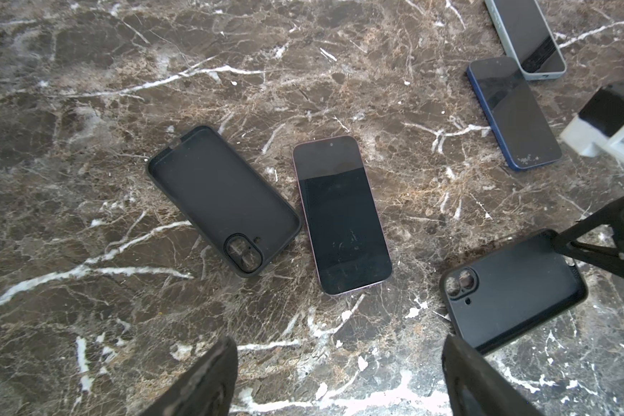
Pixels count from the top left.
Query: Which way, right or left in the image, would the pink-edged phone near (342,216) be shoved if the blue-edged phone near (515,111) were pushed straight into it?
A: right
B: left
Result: B
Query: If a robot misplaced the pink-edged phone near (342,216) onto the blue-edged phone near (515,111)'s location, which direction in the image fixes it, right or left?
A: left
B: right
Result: A
